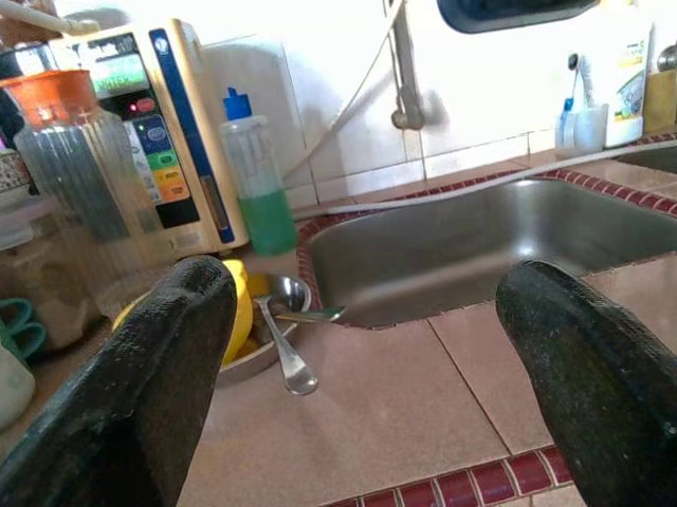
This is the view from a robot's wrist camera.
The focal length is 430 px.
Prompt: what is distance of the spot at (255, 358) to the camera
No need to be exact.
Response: 31 cm.

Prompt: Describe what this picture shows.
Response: Two dark gripper fingers reach over a pinkish tiled kitchen counter with a metal sink, a bottle of green liquid, a cream-coloured appliance, and a metal dish holding spoons and something yellow.

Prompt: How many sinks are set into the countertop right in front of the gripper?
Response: There is one sink right in front of the gripper.

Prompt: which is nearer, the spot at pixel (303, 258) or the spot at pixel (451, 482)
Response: The spot at pixel (451, 482).

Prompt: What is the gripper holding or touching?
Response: Nothing, it is empty

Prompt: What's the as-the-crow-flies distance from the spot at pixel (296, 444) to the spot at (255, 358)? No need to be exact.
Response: 8 cm.

